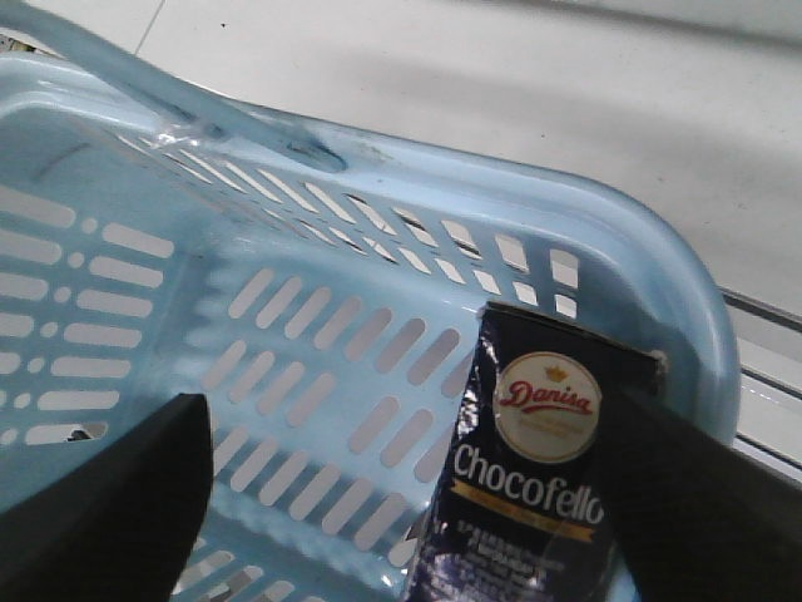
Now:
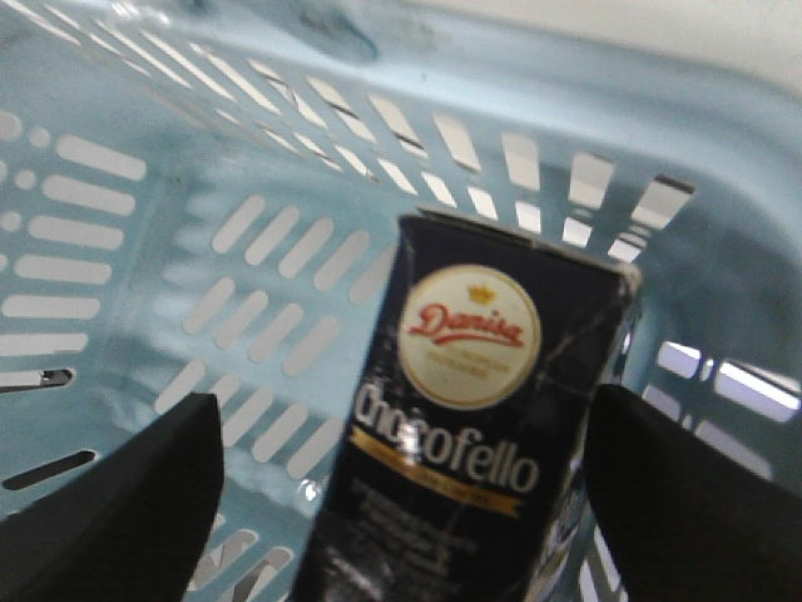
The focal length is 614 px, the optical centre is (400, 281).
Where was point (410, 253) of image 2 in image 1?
moved
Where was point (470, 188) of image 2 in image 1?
[436, 259]
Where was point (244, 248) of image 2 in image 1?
[255, 314]
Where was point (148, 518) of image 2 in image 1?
on the gripper
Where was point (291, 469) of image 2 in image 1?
[292, 511]
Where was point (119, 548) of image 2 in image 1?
on the gripper
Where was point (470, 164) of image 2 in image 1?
[429, 241]
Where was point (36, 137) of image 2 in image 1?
[87, 225]
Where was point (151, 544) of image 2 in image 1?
on the gripper
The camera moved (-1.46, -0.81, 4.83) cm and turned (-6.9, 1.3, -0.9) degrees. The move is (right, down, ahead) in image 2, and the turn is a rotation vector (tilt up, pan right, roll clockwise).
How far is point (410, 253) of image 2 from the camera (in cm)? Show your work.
Same point in image 1: it moved, so can't triangulate
Depth by eye ≈ 10.6 cm
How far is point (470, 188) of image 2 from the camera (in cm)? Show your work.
Same point in image 1: (436, 259)
Lens distortion: small
With the camera's turn undone = (436, 259) rotated by (6.9, -1.3, 0.9) degrees = (423, 185)
Disparity in x = 423 - 470 = -47 px
Pixels from centre = 423 - 400 = 23 px
Depth = (focal length * move right - pixels from centre * move ahead) / disparity = (614 * (-1.46) - 23 * 4.83) / (-47) = (-896.44 - 111.09) / (-47) = -1007.53 / (-47) = 21.4 cm
